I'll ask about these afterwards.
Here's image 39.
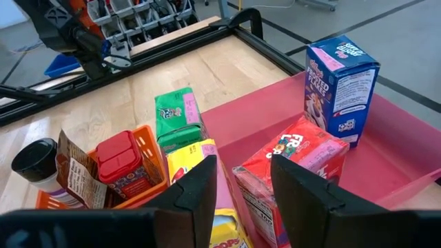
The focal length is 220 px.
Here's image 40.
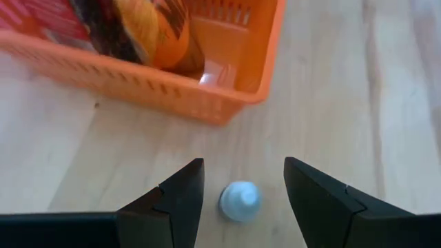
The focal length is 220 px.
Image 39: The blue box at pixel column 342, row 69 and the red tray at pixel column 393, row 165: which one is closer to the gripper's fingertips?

the blue box

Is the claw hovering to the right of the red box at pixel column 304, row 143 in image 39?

no

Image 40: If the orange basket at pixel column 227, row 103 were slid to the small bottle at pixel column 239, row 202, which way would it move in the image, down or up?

down

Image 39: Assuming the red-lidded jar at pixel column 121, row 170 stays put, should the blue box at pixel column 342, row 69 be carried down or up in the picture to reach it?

down

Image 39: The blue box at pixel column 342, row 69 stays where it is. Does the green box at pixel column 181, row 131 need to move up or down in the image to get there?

up

